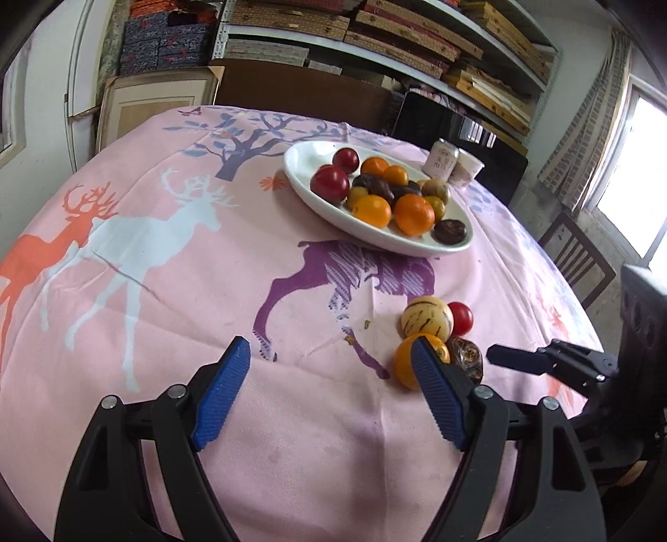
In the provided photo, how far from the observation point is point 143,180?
0.704 feet

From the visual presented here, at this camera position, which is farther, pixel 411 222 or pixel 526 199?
pixel 526 199

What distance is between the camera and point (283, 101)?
38.30 inches

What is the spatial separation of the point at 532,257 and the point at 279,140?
0.518m

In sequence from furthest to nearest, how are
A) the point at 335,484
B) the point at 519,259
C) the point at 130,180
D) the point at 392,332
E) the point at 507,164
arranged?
the point at 507,164 → the point at 519,259 → the point at 130,180 → the point at 392,332 → the point at 335,484

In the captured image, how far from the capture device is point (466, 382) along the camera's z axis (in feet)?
0.260

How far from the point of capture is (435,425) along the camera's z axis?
13.6 centimetres

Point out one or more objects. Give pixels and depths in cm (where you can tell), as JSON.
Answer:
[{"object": "drink can", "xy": [441, 161], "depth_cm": 48.4}, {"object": "wooden chair", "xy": [577, 257]}, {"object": "paper cup", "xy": [467, 173], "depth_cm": 49.6}, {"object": "pale striped melon", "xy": [426, 318], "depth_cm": 16.8}, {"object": "white plate", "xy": [300, 161], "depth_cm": 29.8}, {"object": "pink deer-print cloth", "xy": [167, 250], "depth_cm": 16.9}]

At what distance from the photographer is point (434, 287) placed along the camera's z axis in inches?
9.35

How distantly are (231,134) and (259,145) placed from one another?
73 mm

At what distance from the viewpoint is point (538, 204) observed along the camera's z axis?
1214 millimetres

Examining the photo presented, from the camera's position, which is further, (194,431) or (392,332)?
(392,332)

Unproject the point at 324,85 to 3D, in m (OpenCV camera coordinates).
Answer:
(-0.025, -0.871, 0.951)

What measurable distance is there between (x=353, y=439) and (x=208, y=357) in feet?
0.307

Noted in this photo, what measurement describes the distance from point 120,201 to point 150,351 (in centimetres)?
17.1

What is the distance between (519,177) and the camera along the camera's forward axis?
1.243 meters

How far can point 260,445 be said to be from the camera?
10.6 cm

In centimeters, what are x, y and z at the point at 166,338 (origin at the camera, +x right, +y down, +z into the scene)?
(-9.6, 3.8, 12.7)
